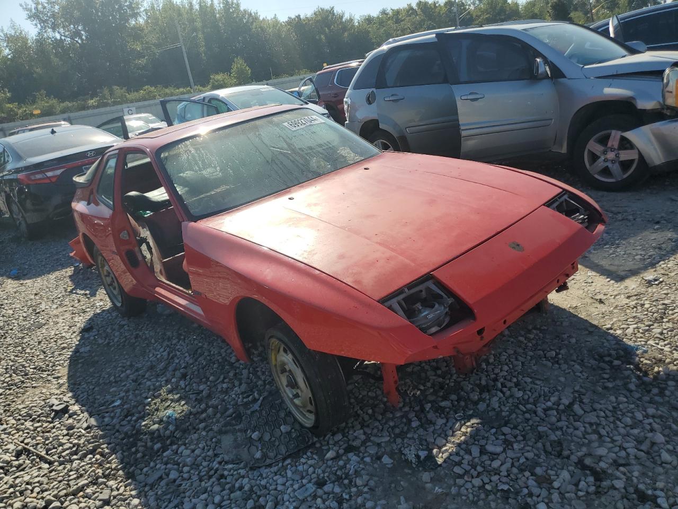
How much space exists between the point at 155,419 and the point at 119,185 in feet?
6.58

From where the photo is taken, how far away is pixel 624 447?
2.33 metres

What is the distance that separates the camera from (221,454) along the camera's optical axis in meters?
2.90

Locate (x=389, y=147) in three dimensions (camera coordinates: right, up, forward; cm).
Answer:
(66, 140, 694)

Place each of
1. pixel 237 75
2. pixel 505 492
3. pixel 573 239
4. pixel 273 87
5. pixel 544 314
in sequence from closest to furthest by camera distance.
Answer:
pixel 505 492, pixel 573 239, pixel 544 314, pixel 273 87, pixel 237 75

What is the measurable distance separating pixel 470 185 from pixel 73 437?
296 cm

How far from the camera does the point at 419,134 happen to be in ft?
21.4

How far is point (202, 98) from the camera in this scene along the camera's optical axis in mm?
9695

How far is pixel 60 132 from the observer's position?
29.2 ft

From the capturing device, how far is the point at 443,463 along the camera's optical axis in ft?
8.03

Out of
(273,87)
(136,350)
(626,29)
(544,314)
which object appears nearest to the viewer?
(544,314)

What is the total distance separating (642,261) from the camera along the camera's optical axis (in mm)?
3984

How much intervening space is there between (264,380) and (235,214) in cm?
110

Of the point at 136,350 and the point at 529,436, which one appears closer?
the point at 529,436

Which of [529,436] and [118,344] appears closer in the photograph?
[529,436]

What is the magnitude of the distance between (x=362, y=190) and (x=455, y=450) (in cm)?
165

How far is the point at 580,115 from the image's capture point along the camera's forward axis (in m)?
5.54

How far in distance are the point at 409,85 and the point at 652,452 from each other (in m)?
5.31

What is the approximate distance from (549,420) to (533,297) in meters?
0.60

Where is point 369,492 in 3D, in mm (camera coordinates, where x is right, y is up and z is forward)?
(137, -1066, 2379)

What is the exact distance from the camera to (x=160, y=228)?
4.36 metres

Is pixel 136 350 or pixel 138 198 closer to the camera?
pixel 138 198

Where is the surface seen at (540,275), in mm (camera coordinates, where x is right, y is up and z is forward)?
(970, -103, 2551)
